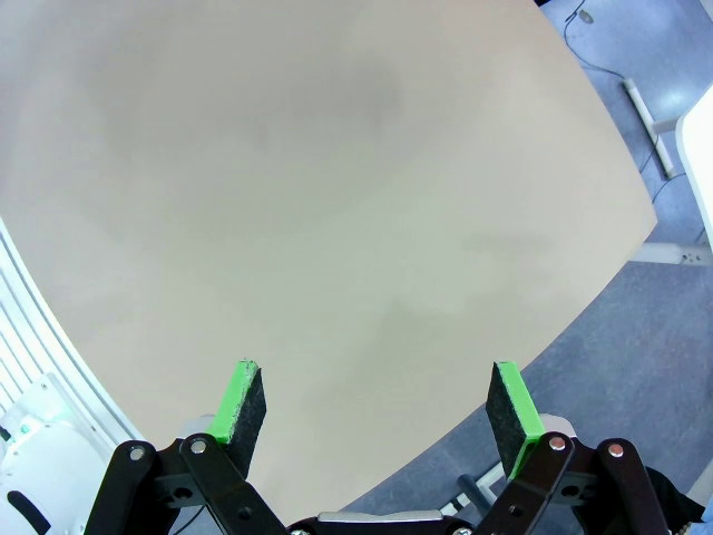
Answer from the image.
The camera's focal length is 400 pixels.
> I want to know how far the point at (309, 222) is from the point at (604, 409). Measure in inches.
67.7
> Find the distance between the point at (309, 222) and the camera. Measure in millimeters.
334
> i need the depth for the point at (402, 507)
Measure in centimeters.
134.1
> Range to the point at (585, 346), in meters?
1.430
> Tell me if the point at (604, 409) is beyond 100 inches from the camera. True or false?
false
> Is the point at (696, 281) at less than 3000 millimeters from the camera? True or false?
true
